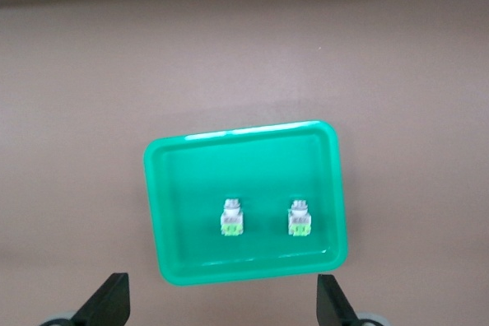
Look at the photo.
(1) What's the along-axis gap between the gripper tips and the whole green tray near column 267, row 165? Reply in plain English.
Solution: In the pointing direction, the distance still to close between the jaws and the whole green tray near column 267, row 165 is 41.2 centimeters.
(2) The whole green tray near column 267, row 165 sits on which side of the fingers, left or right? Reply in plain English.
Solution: In this image, the whole green tray near column 267, row 165 sits on the gripper's right.
